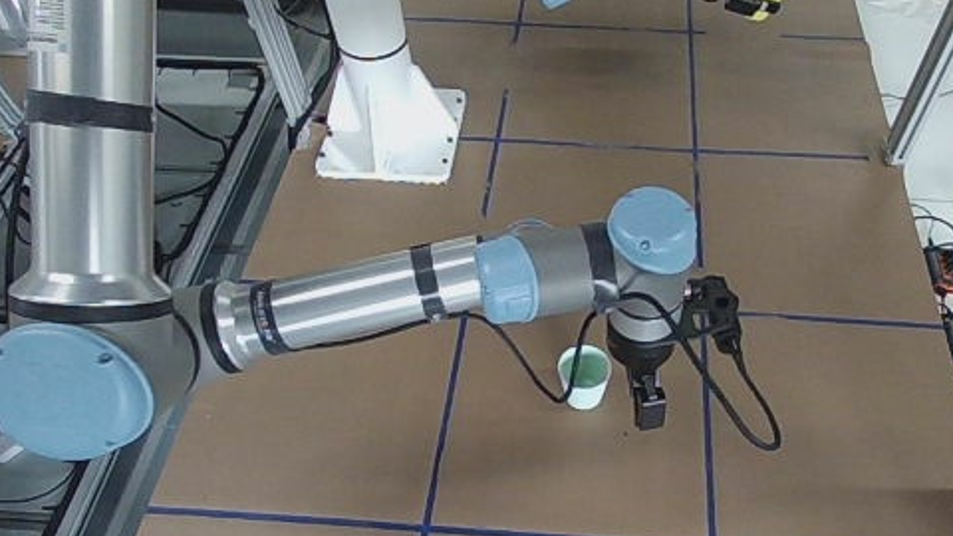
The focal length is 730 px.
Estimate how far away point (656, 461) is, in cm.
108.5
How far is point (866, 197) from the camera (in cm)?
139.6
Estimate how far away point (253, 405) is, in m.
1.132
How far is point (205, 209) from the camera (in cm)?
237.0
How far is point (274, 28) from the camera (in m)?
1.282
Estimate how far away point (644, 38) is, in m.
1.689
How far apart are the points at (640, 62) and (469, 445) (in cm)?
98.8
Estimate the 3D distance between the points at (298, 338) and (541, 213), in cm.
70.2
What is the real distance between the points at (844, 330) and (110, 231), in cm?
104.9
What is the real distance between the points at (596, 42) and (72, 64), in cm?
131.1
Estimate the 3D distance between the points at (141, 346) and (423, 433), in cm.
55.6
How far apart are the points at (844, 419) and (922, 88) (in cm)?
61.5
